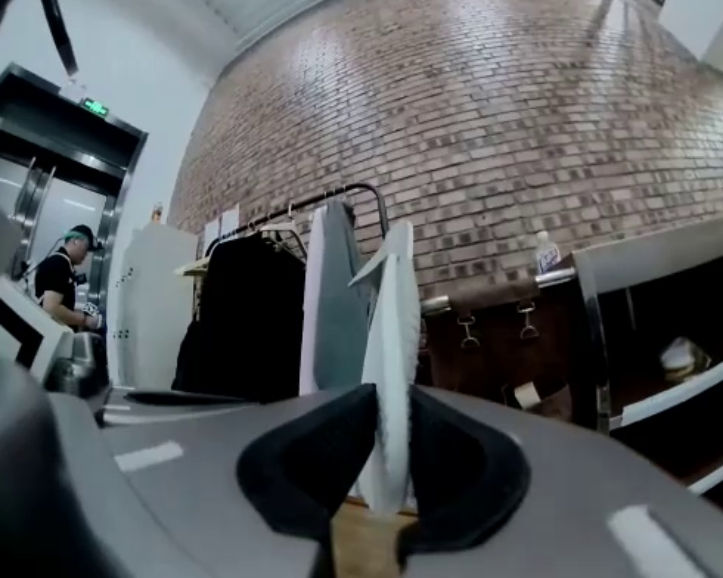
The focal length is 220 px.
| camera depth of the spot at pixel <422, 95> | 89.7 centimeters |
| sensor-to-spot at pixel <558, 151> distance | 60.6 centimeters |
| farther object (the spot at pixel <202, 269> | the spot at pixel <497, 239>) | The spot at pixel <202, 269> |
| the spot at pixel <536, 210> z-depth | 64.9 centimeters |
